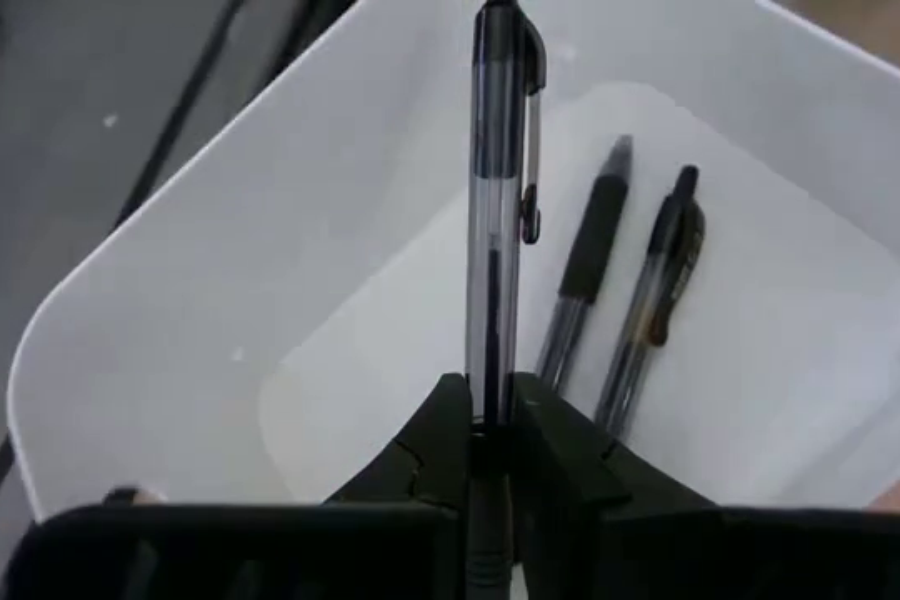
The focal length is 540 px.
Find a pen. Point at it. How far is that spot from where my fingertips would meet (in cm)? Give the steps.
Where the fingertips would meet: pixel (490, 400), depth ~ 11.0 cm
Pen: pixel (677, 235), depth ~ 15.6 cm
Ahead = object depth - fingertip depth = 15.6 - 11.0 = 4.6 cm
Right of the fingertips ~ 5.9 cm
Down from the fingertips ~ -4.0 cm
Straight-line distance = sqrt(ahead**2 + right**2 + down**2) = sqrt(4.6**2 + 5.9**2 + (-4.0)**2) = 8.5 cm
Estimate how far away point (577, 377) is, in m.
0.161
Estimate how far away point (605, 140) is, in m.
0.178
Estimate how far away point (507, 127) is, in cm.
9.5
